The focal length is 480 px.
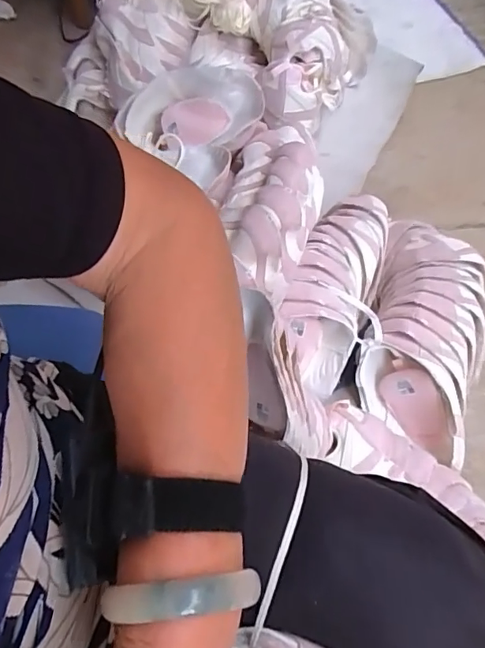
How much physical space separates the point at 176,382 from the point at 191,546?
6.4 centimetres

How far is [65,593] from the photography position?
263mm

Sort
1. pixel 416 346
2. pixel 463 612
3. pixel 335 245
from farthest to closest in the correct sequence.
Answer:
pixel 335 245
pixel 416 346
pixel 463 612

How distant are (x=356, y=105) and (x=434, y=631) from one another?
1045mm

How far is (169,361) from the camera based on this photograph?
0.21 meters

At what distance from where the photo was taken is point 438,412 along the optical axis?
2.346 ft

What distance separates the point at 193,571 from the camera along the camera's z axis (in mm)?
196

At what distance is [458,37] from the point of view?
4.219ft

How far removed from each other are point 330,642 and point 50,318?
428mm

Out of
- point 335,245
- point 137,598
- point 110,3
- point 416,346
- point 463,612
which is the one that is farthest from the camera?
point 110,3

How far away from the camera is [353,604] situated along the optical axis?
31.3 cm

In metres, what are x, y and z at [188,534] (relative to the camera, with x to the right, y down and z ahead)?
(-0.022, 0.084, 0.199)

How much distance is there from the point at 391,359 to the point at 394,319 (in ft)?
0.22

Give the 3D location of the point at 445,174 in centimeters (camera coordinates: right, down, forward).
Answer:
(42.3, -31.4, 101.9)

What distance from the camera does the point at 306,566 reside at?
0.32m

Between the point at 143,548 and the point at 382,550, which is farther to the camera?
the point at 382,550

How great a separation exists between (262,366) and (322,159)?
63.4cm

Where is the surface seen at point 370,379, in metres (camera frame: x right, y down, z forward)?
(0.194, 0.083, 0.761)

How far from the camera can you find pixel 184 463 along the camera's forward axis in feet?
0.68

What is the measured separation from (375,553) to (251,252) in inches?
14.54

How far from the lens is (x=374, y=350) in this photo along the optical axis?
74.5cm

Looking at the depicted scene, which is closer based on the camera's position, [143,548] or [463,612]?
[143,548]

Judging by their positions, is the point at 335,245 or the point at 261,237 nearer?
the point at 261,237
